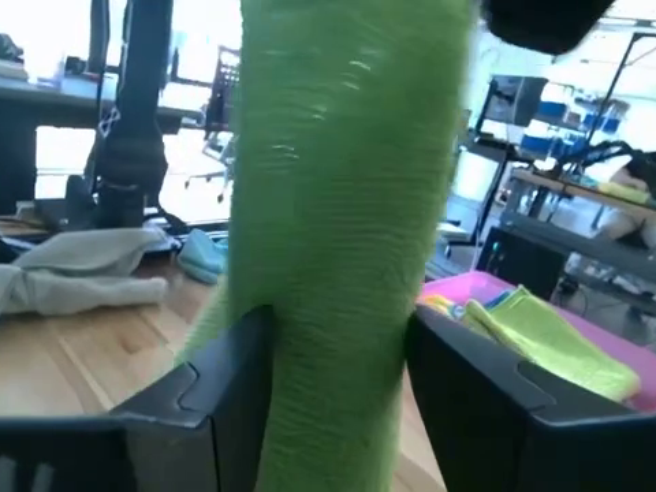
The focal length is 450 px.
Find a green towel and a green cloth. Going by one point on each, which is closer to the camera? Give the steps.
Green towel: at (522, 321), depth: about 52.0 cm
Green cloth: at (353, 67), depth: about 9.1 cm
Comparison: 9.1 < 52.0
Closer to the camera: green cloth
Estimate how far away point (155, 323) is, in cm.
48.0
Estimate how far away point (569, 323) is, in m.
0.52
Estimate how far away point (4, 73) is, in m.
1.07
